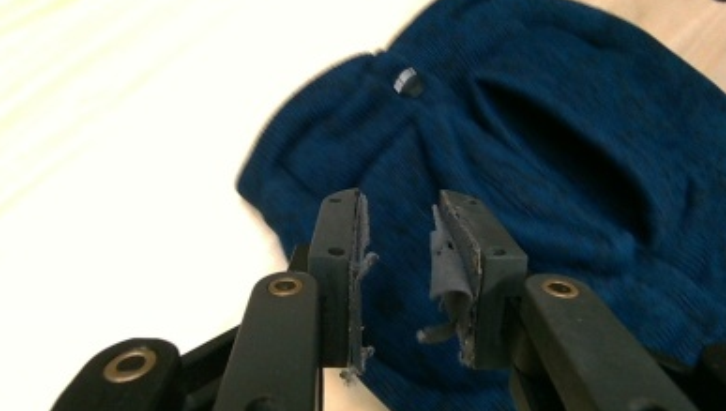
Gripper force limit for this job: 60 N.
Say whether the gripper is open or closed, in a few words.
Partly open

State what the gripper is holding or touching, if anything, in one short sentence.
The gripper doesn't appear to be holding anything between its jaws.

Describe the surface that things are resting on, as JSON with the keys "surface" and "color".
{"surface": "flat, light surface", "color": "pale cream or beige"}

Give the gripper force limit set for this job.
60 N

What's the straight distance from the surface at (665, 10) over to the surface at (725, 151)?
That's roughly 96 mm.

